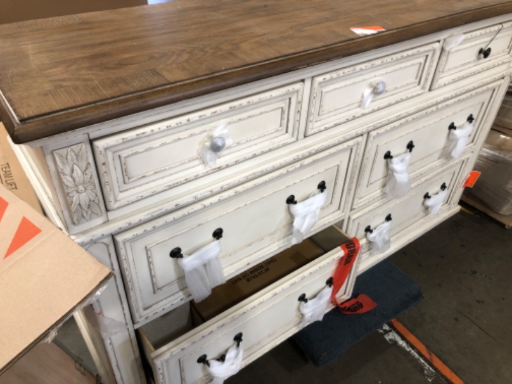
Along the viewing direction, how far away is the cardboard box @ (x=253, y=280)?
1.8 metres
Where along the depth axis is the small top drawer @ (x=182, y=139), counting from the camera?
1.3 metres
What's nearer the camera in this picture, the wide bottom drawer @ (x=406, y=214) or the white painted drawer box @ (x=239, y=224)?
The white painted drawer box
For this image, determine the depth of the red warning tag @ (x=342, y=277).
1.8 metres
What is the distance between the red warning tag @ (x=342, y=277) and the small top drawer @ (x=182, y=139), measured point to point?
0.7 metres
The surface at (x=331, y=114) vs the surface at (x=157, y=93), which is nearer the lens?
The surface at (x=157, y=93)
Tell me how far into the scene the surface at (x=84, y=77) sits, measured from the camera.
1.3 metres
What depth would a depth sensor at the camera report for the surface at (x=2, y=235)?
1.2 metres
